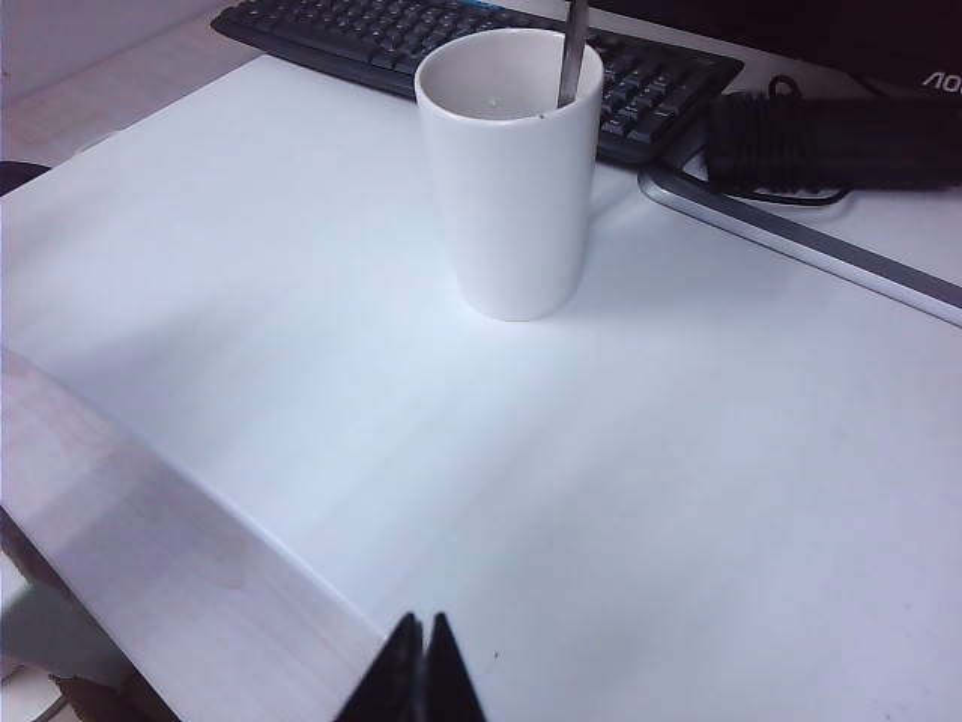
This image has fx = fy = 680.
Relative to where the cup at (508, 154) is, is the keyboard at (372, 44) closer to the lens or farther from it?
farther
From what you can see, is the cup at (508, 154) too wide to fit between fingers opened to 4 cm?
yes
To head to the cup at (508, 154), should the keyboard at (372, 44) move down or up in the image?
down
